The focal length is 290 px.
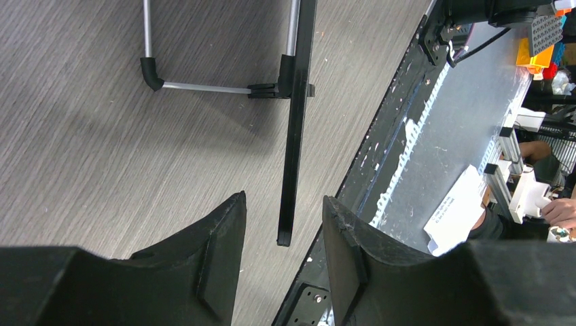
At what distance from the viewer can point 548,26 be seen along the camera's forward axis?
27.23 inches

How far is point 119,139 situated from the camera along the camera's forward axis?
0.234 metres

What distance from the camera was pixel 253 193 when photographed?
12.96 inches

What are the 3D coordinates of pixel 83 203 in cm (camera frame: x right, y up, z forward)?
(-16.0, -3.0, 22.8)

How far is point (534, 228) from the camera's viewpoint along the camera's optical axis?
3.366 feet

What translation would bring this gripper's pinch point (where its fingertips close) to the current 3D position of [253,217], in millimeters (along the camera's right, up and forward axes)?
(-36, -43, 187)

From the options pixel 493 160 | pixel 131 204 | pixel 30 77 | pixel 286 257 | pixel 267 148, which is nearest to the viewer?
pixel 30 77

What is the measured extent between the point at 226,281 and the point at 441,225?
0.657 meters

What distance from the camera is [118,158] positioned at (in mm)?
237

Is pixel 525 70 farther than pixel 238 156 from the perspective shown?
Yes

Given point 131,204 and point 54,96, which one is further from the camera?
point 131,204

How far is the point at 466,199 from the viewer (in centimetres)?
71.0

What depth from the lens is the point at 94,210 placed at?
0.768 ft

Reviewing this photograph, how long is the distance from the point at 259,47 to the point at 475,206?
0.735 meters

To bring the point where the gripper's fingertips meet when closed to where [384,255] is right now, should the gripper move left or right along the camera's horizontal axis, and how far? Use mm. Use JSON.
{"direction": "right", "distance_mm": 26}

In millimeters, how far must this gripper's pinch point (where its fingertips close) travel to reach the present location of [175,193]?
160

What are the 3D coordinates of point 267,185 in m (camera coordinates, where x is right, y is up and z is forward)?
(-0.023, -0.024, 0.339)

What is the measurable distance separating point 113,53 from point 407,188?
493 mm

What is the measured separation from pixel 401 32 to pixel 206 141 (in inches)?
13.42

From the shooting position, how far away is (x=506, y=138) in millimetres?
801

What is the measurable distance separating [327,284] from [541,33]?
30.28 inches

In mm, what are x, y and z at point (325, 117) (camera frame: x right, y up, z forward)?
(48, 61, 374)

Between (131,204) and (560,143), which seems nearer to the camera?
(131,204)

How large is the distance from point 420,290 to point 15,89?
256mm

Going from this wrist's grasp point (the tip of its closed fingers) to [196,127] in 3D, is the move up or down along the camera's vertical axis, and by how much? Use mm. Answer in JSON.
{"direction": "up", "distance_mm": 53}

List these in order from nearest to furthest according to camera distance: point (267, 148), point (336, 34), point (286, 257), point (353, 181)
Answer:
1. point (267, 148)
2. point (336, 34)
3. point (286, 257)
4. point (353, 181)

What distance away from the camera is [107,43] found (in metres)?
0.216
